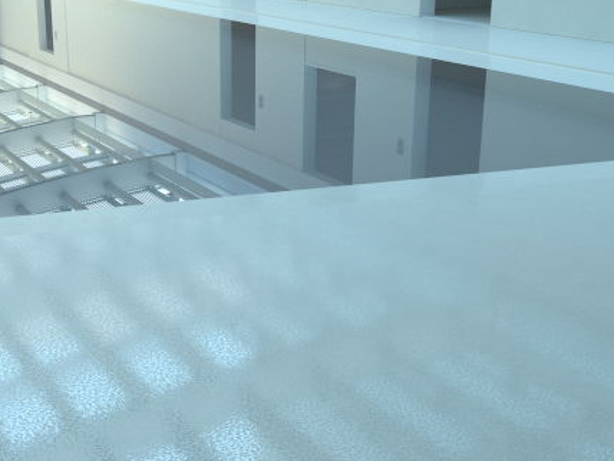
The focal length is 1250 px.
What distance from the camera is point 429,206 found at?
646 cm

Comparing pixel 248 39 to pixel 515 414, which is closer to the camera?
pixel 515 414

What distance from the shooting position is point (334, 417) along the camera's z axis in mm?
3668

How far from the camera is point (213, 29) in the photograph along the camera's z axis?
55.2 ft

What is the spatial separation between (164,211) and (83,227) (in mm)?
524

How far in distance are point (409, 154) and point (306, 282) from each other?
125 inches

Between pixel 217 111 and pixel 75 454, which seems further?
pixel 217 111

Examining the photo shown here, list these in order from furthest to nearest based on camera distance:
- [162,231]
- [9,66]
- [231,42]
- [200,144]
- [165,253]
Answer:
[231,42] → [9,66] → [200,144] → [162,231] → [165,253]

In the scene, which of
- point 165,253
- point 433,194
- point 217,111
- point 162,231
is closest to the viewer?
point 165,253

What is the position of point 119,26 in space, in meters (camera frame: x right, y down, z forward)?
(-2.53, -2.69, 17.35)

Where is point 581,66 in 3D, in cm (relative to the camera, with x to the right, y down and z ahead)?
(250, -145, 1222)

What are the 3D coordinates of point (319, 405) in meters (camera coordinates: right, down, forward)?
(0.04, 0.52, 3.75)

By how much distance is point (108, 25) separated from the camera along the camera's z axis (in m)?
17.6

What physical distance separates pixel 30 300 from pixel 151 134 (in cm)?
417

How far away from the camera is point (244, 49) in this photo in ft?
47.1

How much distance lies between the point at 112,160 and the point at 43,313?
338 cm

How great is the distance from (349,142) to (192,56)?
5500mm

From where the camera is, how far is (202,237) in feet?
19.0

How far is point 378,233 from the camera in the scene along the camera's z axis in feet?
19.3

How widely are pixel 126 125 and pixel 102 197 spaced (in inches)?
96.6

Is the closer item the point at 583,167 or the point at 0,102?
the point at 583,167

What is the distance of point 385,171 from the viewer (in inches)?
298

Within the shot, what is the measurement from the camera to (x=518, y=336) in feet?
14.5
